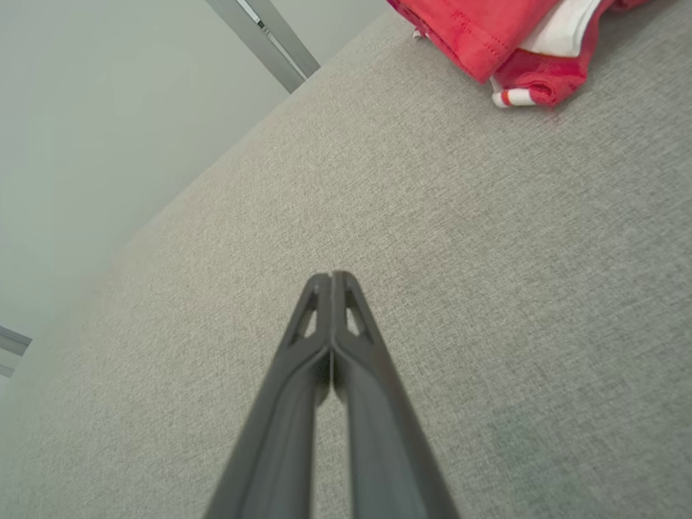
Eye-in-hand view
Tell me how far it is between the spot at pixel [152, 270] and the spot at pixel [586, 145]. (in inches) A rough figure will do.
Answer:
14 inches
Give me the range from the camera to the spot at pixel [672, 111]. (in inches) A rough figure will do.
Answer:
6 inches
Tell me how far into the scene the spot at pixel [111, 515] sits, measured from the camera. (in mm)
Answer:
245 millimeters
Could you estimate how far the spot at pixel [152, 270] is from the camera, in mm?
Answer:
384 millimeters
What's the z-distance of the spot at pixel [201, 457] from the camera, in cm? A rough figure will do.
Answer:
22 centimeters
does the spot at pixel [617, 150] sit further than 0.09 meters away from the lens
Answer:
Yes
